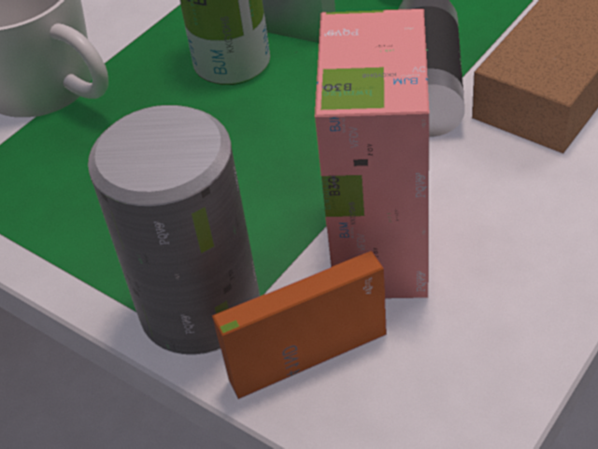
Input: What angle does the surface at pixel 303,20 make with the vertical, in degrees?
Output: 0°
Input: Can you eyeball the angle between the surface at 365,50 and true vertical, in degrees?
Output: 90°
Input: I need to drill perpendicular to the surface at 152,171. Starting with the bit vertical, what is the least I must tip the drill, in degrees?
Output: 0°
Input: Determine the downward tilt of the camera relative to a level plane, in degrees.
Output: 47°
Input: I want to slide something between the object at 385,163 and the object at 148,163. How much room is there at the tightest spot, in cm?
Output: 4.0 cm
